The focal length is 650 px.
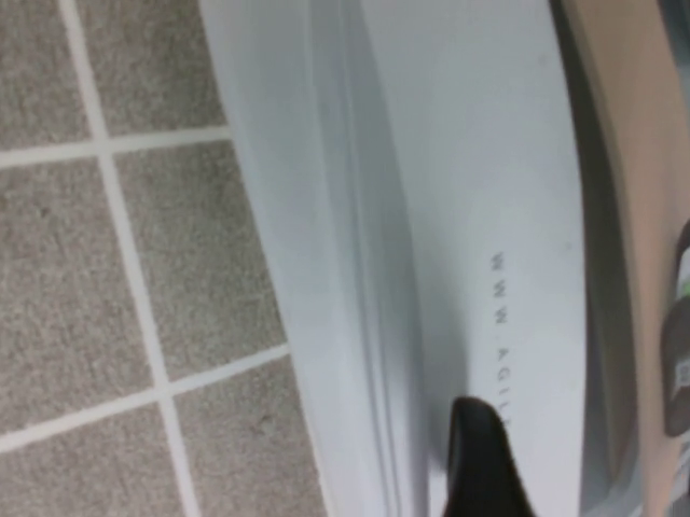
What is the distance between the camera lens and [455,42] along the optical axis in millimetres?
124

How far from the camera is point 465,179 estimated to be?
0.422 feet

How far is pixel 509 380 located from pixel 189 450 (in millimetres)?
68

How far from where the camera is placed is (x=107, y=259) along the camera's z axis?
0.111 metres

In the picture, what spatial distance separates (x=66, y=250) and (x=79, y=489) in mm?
41

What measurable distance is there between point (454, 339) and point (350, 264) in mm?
29

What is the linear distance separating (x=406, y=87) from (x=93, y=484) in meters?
0.088

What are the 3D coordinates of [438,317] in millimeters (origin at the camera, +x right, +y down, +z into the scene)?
(19, 9, 128)

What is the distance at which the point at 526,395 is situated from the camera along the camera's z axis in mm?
147

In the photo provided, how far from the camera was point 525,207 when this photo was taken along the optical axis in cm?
14.0

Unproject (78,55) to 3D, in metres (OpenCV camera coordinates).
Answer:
(-0.043, -0.035, 0.107)

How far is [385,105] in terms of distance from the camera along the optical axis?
0.116 m

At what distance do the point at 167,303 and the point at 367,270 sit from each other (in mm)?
36

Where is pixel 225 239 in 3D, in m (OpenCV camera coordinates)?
(-0.022, -0.006, 0.122)

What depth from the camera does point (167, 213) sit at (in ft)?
0.380

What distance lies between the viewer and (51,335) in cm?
10.7

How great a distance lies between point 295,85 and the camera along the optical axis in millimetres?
107

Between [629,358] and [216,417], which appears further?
[629,358]

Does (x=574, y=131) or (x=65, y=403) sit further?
(x=574, y=131)

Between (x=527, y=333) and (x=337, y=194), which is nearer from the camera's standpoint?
(x=337, y=194)

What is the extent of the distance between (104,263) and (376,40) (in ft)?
0.197
